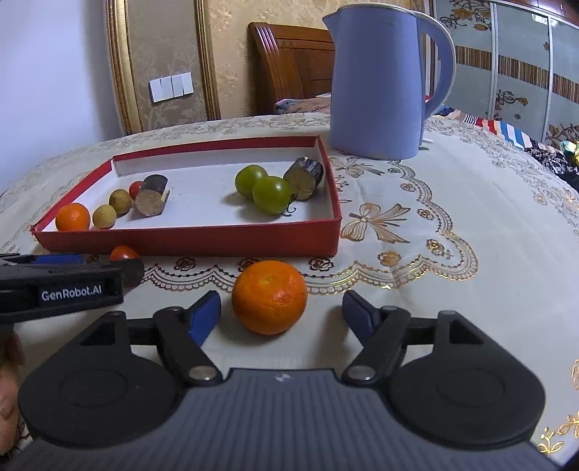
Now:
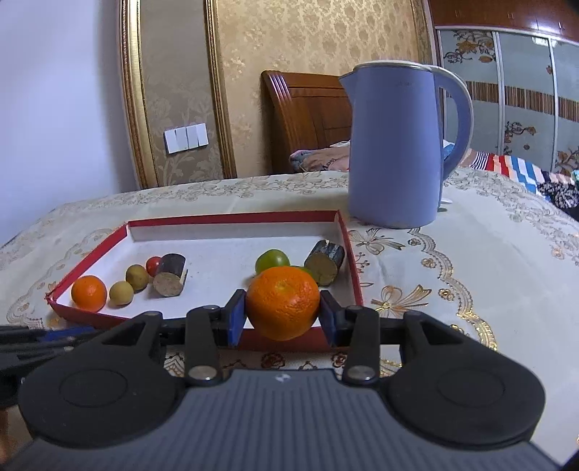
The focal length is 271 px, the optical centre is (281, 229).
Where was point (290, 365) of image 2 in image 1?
hidden
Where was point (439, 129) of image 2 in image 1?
[420, 69]
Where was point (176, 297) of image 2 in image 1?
[157, 216]
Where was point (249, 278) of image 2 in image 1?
[229, 195]
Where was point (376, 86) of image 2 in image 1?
[358, 25]
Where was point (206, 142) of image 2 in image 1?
[191, 91]
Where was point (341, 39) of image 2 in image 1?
out of view
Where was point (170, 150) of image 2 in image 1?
[155, 99]
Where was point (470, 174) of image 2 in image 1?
[455, 124]
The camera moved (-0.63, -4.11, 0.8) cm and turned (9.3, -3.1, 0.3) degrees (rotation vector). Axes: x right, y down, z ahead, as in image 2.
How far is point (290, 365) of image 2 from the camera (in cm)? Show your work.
In image 1: hidden, so can't triangulate
Depth ~ 18.4 cm
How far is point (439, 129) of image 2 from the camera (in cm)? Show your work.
In image 1: (420, 69)
Lens distortion: too large to triangulate
Depth ~ 32.4 cm
